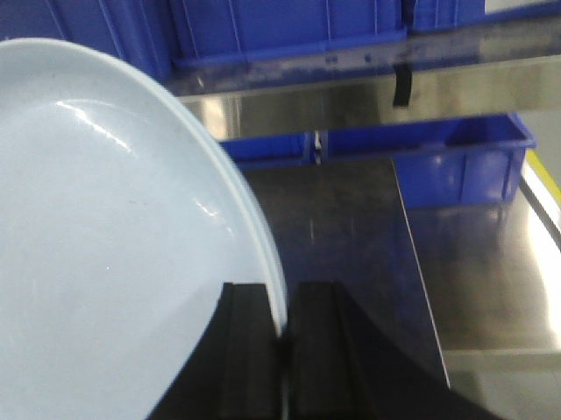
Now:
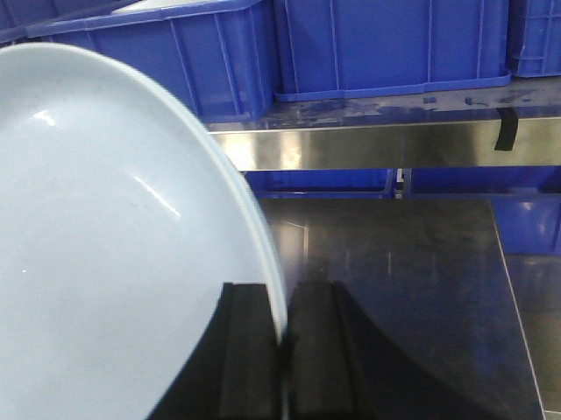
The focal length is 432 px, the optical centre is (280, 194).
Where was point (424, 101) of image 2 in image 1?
[326, 60]
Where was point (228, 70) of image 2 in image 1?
[112, 34]
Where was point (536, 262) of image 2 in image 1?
[448, 212]
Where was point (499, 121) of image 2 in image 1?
[394, 77]
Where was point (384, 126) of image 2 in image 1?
[285, 88]
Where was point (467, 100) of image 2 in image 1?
[367, 57]
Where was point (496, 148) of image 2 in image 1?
[394, 105]
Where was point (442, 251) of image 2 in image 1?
[349, 213]
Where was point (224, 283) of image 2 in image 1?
on the gripper
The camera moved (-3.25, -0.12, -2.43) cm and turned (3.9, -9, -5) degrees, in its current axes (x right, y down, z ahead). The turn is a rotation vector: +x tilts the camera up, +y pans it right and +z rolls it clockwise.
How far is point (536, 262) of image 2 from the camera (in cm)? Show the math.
Match in image 1: (448, 212)
Lens distortion: small
With the camera's turn undone = (448, 212) rotated by (-3.9, 9, 5) degrees = (530, 263)
Shift in x = 530 - 536 = -6 px, too small to triangulate
Estimated depth: about 101.1 cm
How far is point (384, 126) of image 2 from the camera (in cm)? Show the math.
Match in image 1: (285, 88)
Lens distortion: small
With the camera's turn undone = (285, 88) rotated by (-3.9, 9, 5) degrees = (361, 121)
Shift in x = 361 - 384 = -23 px
Pixels from centre = 361 - 280 = 81 px
Depth = (focal length * move right - pixels from centre * move ahead) / shift = (432 * (-3.25) - 81 * (-2.43)) / (-23) = (-1404 - (-196.83)) / (-23) = -1207.17 / (-23) = 52.5 cm
